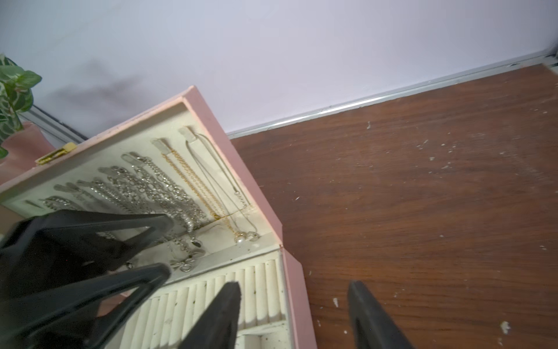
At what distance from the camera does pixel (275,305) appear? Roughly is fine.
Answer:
8 inches
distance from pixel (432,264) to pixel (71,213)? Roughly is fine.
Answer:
15 inches
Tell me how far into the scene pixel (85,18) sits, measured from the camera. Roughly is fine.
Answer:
15 inches
